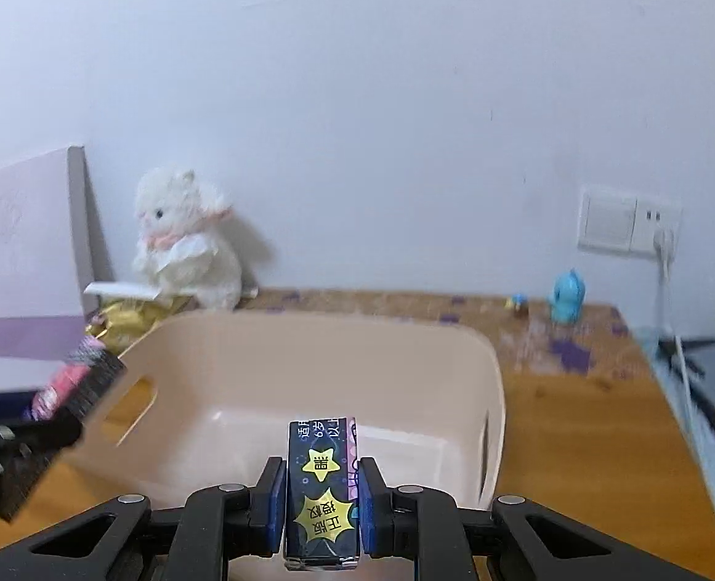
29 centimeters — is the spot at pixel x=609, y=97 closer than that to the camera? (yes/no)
no
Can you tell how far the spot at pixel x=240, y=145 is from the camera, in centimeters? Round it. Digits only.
66
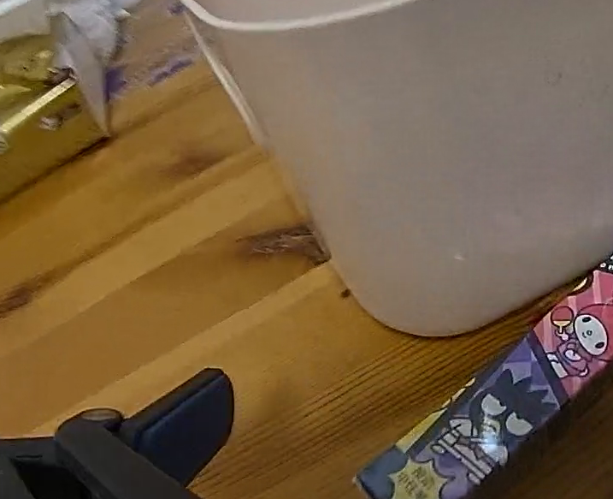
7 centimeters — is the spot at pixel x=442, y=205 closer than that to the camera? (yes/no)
no
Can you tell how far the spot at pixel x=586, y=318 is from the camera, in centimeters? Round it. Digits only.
16
